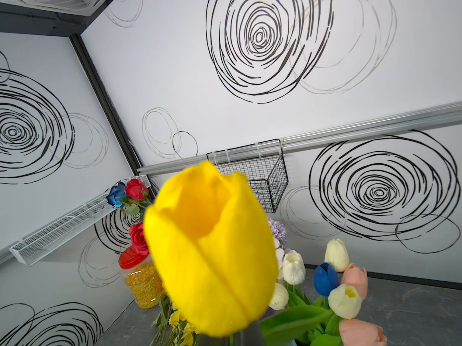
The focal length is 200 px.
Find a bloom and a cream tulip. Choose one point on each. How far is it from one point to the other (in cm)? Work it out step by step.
Bloom: at (363, 337), depth ~ 23.3 cm
Cream tulip: at (337, 253), depth ~ 29.8 cm
Gap in the image plane ~ 6.8 cm
Depth gap = 29.8 - 23.3 = 6.5 cm
Straight-line distance = sqrt(gap in the image plane**2 + depth gap**2) = sqrt(6.8**2 + 6.5**2) = 9.4 cm
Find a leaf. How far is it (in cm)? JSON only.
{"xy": [282, 327], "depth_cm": 9.6}
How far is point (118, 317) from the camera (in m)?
0.763
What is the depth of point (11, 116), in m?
0.619
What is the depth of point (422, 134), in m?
0.451
